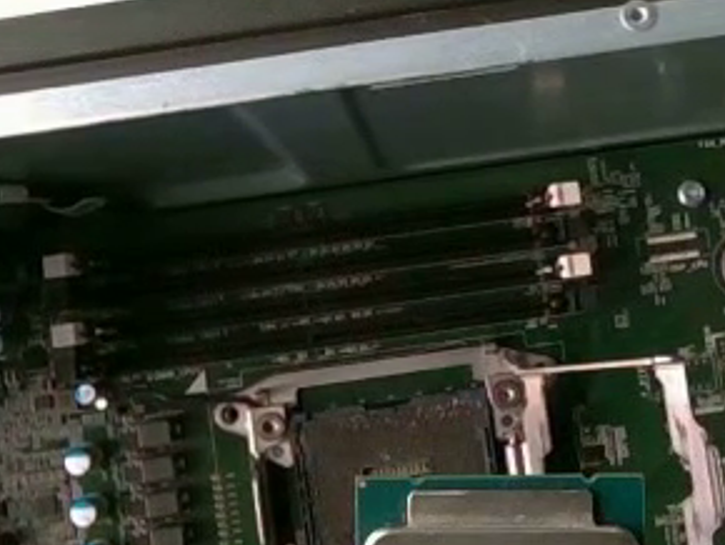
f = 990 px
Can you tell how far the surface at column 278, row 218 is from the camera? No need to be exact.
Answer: 30 cm
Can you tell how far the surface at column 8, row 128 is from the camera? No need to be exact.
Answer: 16 cm
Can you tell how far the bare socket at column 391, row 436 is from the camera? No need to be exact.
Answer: 29 cm
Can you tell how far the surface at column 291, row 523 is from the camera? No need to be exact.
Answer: 30 cm
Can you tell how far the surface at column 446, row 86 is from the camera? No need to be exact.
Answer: 20 cm
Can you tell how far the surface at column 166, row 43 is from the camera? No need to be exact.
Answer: 15 cm
